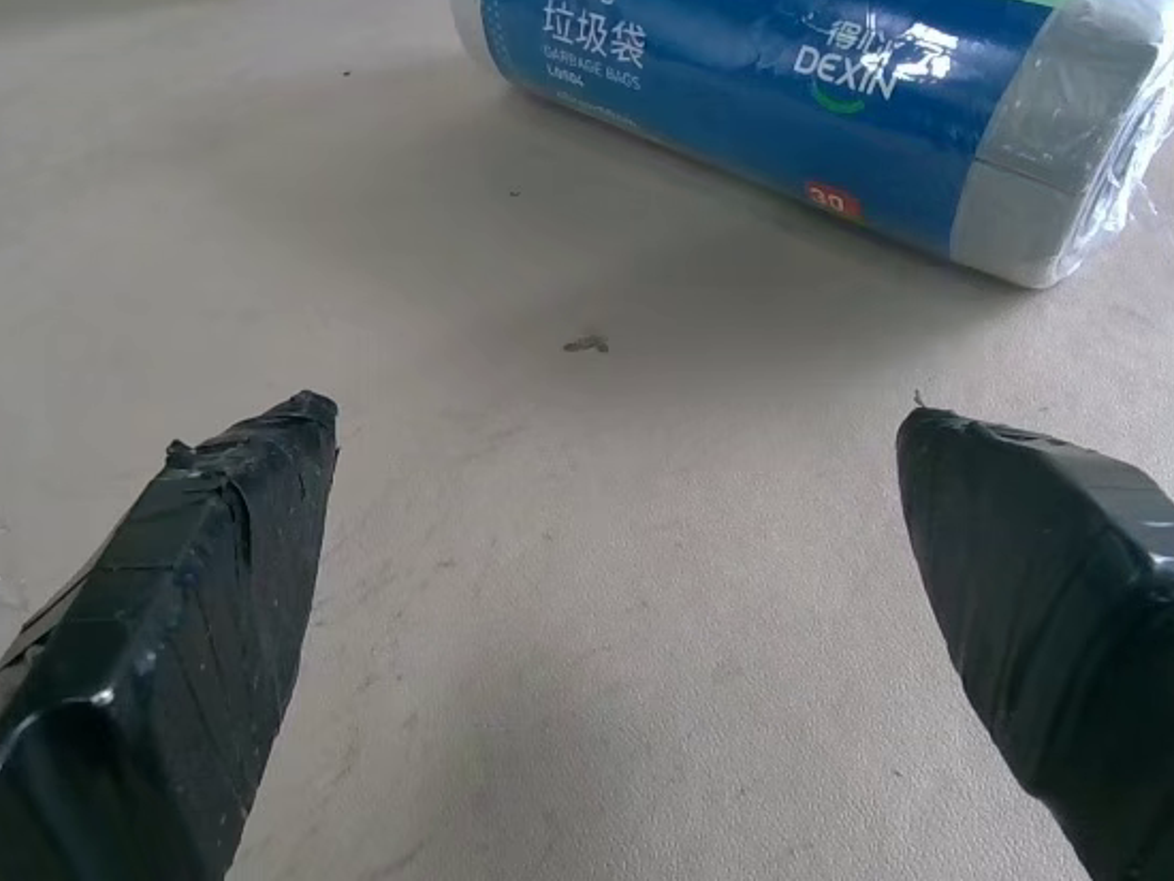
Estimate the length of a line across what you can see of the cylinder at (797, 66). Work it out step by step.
Actual span ≈ 15.5 cm
Edges: (450, 1), (1163, 136)
Apparent span = √((1163 − 450)² + (136 − 1)²) = 726 px
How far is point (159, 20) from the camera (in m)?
0.295
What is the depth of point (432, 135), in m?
0.225
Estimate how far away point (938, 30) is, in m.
0.145
